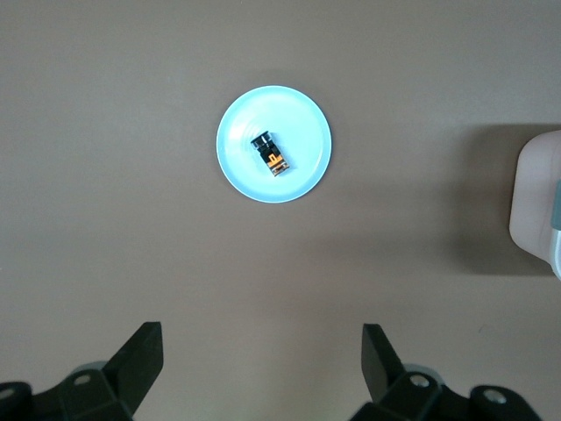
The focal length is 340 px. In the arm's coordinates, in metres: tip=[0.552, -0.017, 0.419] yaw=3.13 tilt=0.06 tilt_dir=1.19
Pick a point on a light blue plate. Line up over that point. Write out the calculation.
Light blue plate: at (281, 110)
Spot straight below the gripper: (282, 215)
Gap right in the image ≈ 0.003 m
Gap up in the image ≈ 0.174 m
Image right, in the arm's axes = (cos(yaw), sin(yaw)) = (cos(3.13), sin(3.13)) = (-1.000, 0.012)
Image up, in the arm's axes = (-sin(yaw), cos(yaw)) = (-0.012, -1.000)
Move = gap right × image right + gap up × image up = 0.003 × (-1.000, 0.012) + 0.174 × (-0.012, -1.000) = (-0.005, -0.174) m
Target = tip + move = (0.552, -0.017) + (-0.005, -0.174) = (0.547, -0.191) m
Length of the move = √((-0.005)² + (-0.174)²) = 0.174 m
Already lined up (within 0.02 m)? 0.174 ≥ 0.02, so no
